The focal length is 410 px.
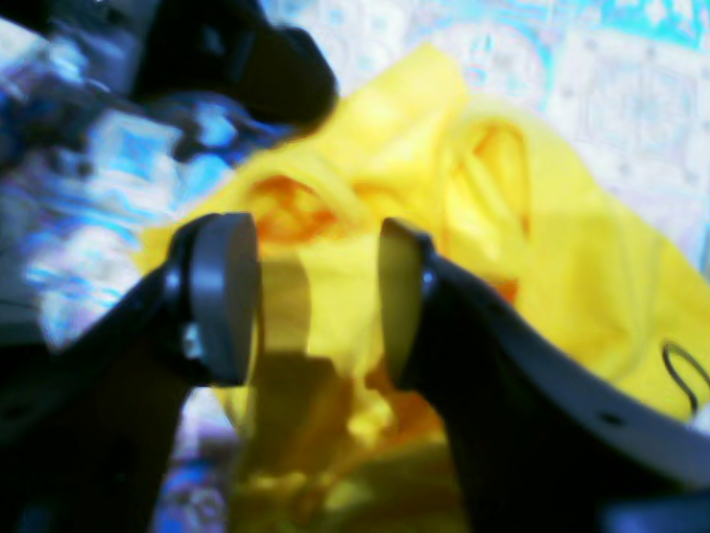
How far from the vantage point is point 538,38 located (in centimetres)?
24.6

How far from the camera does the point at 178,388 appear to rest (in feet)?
0.278

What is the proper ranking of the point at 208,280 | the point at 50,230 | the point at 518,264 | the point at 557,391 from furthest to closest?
the point at 50,230
the point at 518,264
the point at 208,280
the point at 557,391

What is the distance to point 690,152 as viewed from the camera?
23.4 centimetres

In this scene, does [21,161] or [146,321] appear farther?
[21,161]

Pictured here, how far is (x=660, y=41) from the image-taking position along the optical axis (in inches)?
9.66

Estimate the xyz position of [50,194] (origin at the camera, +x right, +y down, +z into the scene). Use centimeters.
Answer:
(-18.0, -4.3, 22.0)

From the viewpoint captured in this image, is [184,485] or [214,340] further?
[184,485]

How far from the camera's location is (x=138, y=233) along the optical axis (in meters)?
0.218

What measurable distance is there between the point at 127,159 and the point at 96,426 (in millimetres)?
211

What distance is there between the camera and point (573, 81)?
24.1cm

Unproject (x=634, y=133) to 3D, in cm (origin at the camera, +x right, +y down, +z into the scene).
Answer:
(15.0, -7.2, 23.6)

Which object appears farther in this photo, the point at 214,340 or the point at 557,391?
the point at 214,340

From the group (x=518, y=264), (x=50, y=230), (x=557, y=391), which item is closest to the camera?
(x=557, y=391)

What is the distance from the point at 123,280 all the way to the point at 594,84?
0.285m

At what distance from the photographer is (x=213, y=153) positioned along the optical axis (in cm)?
22.8

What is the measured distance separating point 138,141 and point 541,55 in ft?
0.784

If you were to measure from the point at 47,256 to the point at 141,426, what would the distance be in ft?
0.659

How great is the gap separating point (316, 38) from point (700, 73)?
0.215m

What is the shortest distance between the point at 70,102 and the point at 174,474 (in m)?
0.227

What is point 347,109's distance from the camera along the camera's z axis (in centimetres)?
20.9

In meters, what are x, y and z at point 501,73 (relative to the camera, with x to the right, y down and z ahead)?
(0.082, -0.110, 0.242)

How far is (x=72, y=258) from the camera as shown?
8.40 inches
